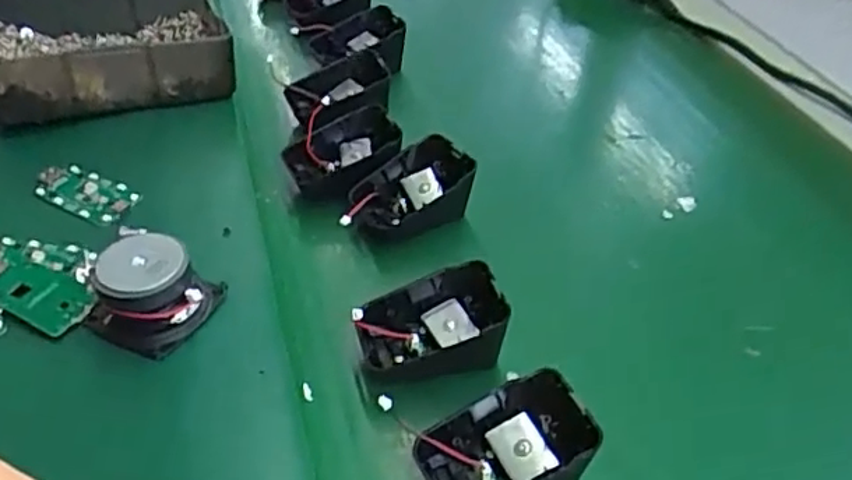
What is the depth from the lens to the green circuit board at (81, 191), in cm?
45.8
